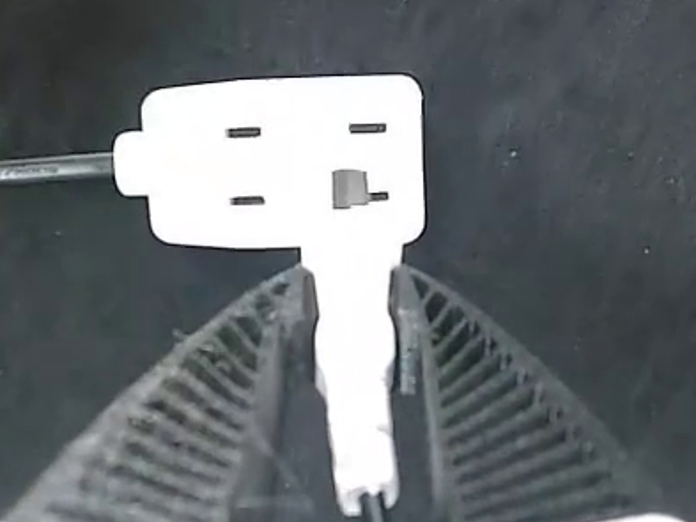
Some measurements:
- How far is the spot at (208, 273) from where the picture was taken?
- 16.0 cm.
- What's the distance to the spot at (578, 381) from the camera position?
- 15.5 cm.
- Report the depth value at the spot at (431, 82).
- 15.2 cm.
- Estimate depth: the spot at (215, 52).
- 15.5 cm.
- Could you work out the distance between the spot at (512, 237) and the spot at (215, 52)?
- 6.8 cm.
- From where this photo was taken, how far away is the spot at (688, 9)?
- 14.7 cm.
